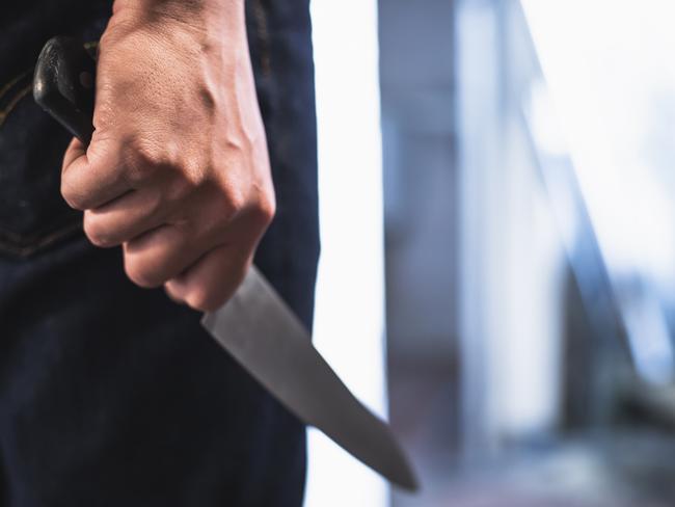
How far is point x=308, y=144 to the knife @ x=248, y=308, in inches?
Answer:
3.3 inches
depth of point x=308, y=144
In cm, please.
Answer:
49.9 centimeters
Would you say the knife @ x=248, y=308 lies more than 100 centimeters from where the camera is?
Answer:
No
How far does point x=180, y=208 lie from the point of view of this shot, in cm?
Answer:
40.1 centimeters
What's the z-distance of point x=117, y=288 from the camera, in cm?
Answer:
47.5 centimeters
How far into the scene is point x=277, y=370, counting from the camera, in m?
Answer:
0.481 meters
